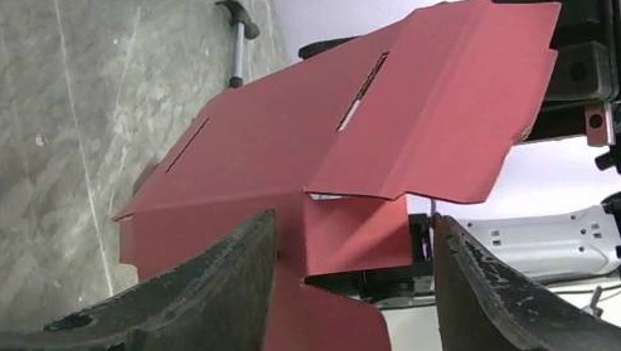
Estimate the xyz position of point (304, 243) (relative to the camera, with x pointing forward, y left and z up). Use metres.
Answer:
(0.150, 0.001, -0.018)

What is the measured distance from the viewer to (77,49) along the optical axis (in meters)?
0.315

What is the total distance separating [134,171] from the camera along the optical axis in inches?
13.71

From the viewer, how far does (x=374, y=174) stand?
0.143 metres

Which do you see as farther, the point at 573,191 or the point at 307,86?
the point at 573,191

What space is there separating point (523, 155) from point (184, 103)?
558mm

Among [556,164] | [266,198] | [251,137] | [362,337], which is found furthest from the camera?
[556,164]

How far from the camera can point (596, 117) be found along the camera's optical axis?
22.4 cm

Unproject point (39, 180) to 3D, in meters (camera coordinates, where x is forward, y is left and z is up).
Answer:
(0.273, 0.127, -0.002)

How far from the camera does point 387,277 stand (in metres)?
0.532

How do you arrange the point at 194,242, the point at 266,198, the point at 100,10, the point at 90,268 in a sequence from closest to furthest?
the point at 266,198, the point at 194,242, the point at 90,268, the point at 100,10

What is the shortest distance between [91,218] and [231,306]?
0.225m

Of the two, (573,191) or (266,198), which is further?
(573,191)

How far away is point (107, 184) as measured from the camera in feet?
1.056

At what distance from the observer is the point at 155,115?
383 millimetres

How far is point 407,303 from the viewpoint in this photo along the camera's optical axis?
0.604 metres

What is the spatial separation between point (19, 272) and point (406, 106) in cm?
19.1

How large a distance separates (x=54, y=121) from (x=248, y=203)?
16.4cm

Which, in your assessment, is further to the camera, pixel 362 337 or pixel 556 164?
pixel 556 164

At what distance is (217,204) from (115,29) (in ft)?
0.712

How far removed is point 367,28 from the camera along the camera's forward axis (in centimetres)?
75.4

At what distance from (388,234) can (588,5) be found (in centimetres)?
14.7

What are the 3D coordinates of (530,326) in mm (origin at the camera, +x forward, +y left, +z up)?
(71, -30, -20)
